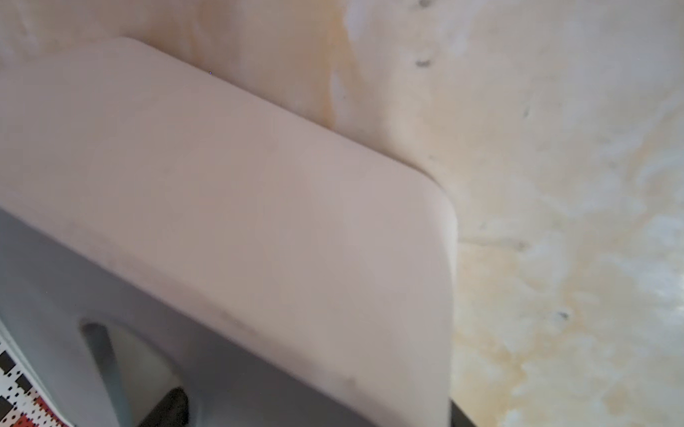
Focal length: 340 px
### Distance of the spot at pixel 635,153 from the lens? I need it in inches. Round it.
approximately 3 inches

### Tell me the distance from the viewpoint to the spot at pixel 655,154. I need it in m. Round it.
approximately 0.08 meters

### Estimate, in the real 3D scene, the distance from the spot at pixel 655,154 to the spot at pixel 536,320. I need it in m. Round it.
approximately 0.05 meters

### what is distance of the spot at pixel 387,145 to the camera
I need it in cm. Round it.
approximately 10 centimeters

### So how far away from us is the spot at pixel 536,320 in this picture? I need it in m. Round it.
approximately 0.11 meters

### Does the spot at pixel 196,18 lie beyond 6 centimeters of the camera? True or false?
true

